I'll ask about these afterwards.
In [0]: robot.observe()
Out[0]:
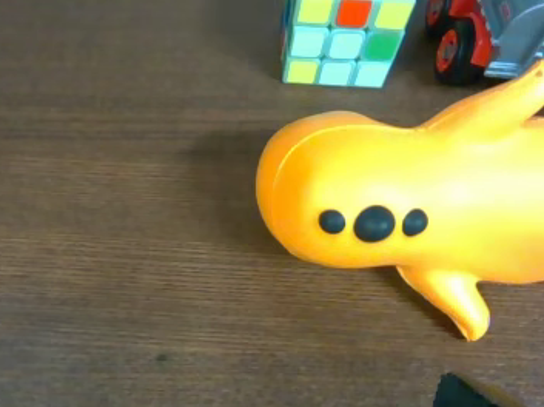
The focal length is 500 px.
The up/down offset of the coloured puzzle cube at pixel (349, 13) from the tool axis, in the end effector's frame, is 5.8cm up.
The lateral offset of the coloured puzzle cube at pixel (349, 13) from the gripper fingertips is 7.3cm to the right.
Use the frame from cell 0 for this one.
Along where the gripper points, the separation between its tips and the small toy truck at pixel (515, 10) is 18.0cm.
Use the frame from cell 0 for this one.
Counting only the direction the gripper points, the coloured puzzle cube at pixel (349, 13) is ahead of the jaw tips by 19.5cm.
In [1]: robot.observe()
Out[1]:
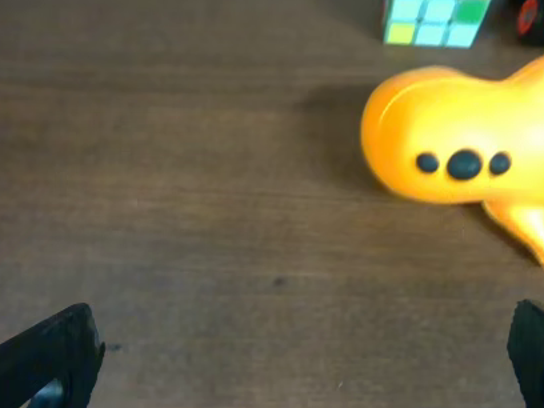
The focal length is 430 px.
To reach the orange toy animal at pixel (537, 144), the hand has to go right.
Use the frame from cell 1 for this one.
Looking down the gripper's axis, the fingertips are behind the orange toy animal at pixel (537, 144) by 8.9cm.
